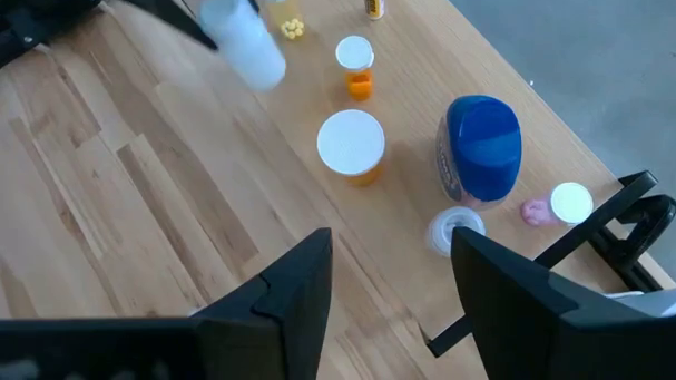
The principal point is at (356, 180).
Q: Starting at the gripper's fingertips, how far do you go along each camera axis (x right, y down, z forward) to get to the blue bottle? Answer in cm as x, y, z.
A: 5.7, -4.1, 10.1
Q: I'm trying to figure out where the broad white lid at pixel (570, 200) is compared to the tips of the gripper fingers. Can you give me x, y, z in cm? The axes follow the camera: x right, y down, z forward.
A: 12.1, -0.6, 11.8
